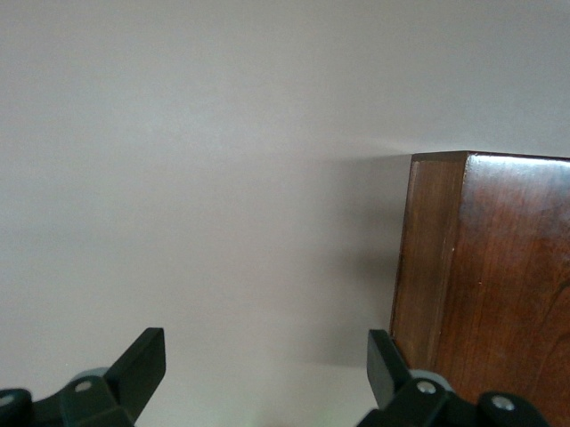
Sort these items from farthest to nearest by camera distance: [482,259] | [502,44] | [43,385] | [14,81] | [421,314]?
[43,385] → [14,81] → [502,44] → [421,314] → [482,259]

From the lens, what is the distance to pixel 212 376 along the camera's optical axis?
0.684m

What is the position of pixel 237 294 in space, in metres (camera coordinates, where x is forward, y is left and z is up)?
(0.653, 0.095, -0.145)

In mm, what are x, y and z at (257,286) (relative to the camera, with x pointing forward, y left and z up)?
(648, 56, -129)

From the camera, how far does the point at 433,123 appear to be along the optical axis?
583 millimetres

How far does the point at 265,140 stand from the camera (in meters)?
0.605

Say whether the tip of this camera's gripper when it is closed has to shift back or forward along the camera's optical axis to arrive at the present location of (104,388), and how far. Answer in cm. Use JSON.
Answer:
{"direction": "back", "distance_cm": 6.1}

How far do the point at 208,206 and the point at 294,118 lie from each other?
219 millimetres

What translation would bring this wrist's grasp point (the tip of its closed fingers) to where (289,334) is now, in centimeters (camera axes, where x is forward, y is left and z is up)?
(49.5, -1.3, -16.3)

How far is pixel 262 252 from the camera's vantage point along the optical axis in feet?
2.090

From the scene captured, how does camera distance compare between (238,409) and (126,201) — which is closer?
(126,201)

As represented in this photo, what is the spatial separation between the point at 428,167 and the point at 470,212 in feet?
0.445

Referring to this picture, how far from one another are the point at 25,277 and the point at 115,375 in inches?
28.64

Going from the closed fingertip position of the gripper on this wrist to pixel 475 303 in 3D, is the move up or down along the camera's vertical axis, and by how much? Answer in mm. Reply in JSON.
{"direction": "down", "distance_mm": 41}

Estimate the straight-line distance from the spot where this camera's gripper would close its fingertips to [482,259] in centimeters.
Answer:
33.5

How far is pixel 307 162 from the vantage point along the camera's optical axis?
0.606 m

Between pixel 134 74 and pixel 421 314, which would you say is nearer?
pixel 421 314

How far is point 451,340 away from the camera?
41.8 cm

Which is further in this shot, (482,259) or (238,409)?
(238,409)

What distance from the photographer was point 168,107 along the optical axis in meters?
0.605

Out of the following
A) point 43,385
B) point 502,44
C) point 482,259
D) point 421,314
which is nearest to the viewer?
point 482,259

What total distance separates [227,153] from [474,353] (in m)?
0.478

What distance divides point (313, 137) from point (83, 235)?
0.470 metres

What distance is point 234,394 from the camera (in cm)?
68.7

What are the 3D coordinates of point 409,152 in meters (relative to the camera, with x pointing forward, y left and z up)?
(0.593, -0.209, 0.112)

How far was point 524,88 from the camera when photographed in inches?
22.30

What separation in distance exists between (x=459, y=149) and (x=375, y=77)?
7.39 inches
